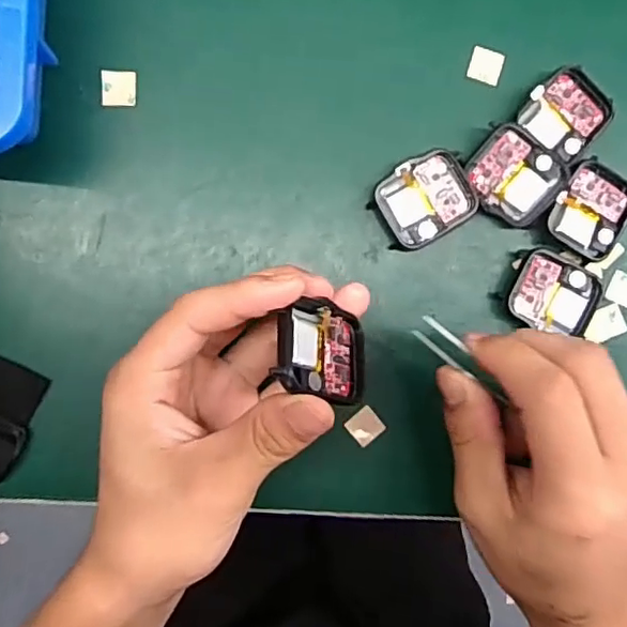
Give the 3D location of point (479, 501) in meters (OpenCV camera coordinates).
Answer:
(0.067, 0.076, 0.255)

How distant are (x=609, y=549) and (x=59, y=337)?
24.8 cm

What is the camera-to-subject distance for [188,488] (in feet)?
0.746

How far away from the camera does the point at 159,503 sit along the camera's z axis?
23.0 centimetres

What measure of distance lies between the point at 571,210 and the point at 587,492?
14.6cm

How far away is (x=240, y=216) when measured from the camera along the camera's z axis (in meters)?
0.302

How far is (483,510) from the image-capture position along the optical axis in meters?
0.254

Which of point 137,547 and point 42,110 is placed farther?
point 42,110

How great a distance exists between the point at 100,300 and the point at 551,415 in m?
0.202

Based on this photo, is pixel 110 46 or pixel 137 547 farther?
pixel 110 46

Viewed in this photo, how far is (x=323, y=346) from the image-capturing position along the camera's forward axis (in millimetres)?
242

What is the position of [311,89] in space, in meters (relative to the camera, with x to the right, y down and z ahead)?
(-0.001, -0.109, 0.305)

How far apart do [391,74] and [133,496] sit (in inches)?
8.87

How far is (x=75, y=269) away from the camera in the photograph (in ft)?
0.967

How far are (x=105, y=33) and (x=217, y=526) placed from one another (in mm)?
226

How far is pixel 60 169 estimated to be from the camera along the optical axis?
0.962ft

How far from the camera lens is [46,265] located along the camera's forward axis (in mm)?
293

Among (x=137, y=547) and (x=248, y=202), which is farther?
(x=248, y=202)

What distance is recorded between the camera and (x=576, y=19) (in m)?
0.311

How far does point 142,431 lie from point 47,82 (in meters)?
0.169

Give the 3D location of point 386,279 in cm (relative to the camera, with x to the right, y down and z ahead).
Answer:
(3.6, -1.7, 30.9)
